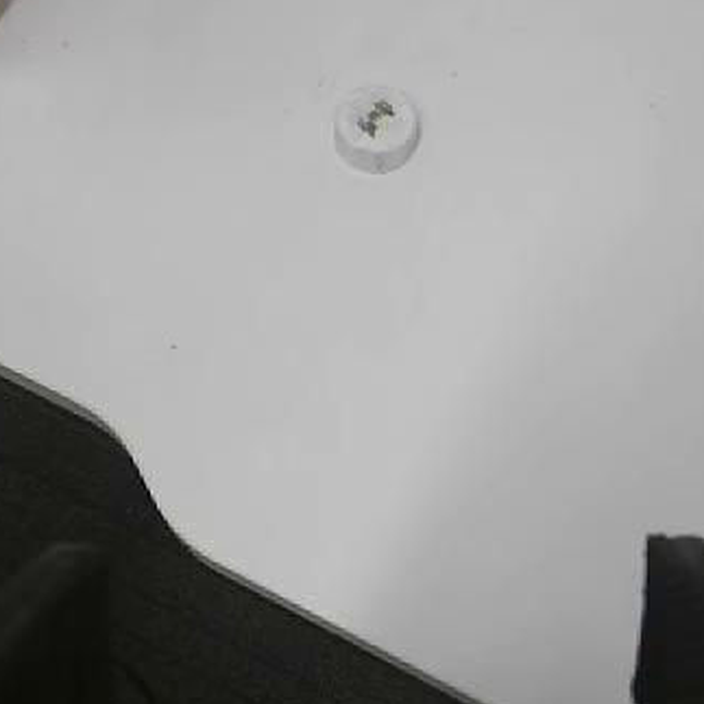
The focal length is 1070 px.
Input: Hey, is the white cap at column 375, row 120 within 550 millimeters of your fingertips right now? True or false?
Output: True.
